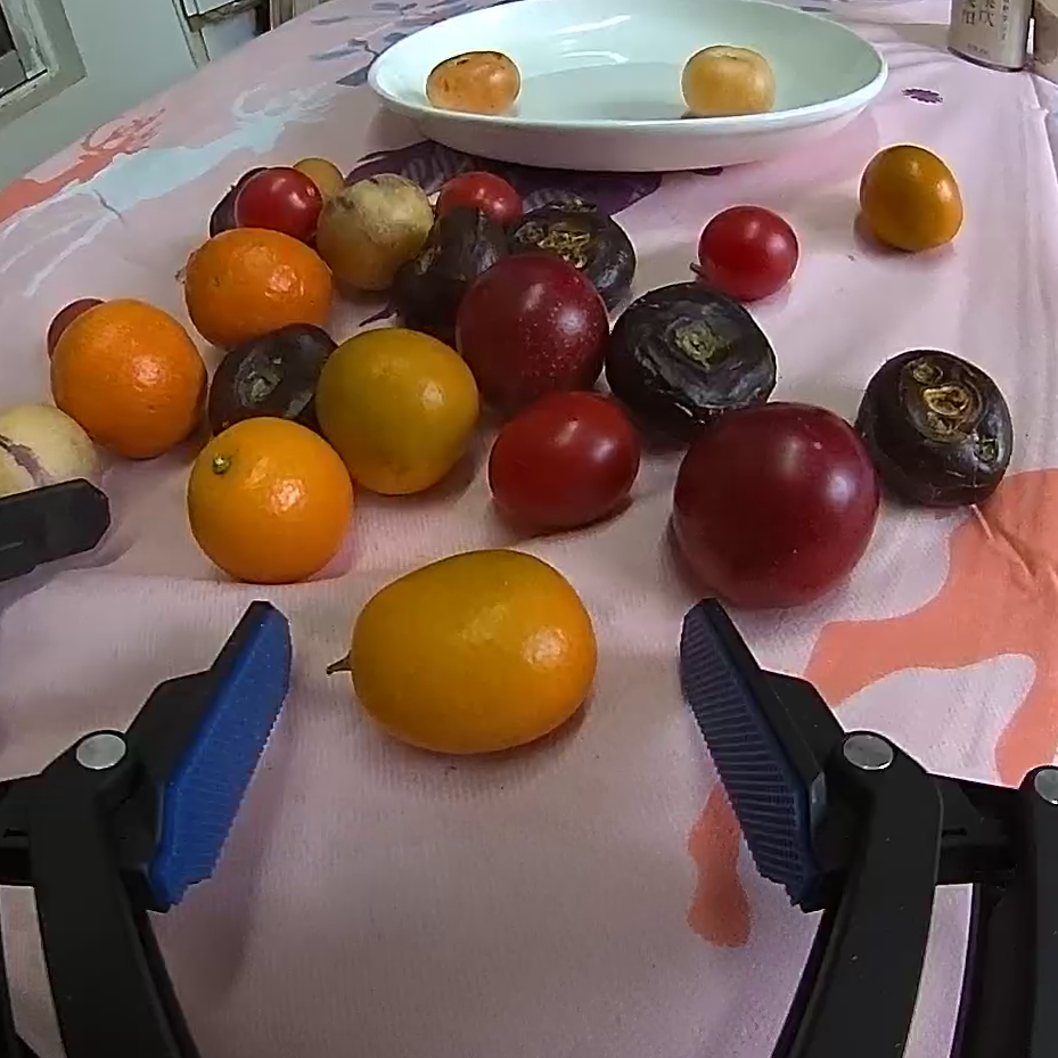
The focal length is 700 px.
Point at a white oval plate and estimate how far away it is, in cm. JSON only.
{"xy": [600, 59], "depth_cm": 36.5}
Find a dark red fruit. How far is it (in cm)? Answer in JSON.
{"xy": [778, 497], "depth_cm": 11.5}
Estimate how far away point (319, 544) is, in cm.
13.9
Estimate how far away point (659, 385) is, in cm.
15.1
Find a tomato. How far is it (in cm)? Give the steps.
Pixel: (569, 454)
Edge pixels: (489, 466), (639, 456)
Size in pixels = √((639 - 489)² + (466 - 456)²) = 150 px
Physical size ≈ 3.1 cm
Distance from the camera = focal length × physical size / size in pixels = 700 × 3.1 / 150 = 14.5 cm
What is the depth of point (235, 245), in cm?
18.9
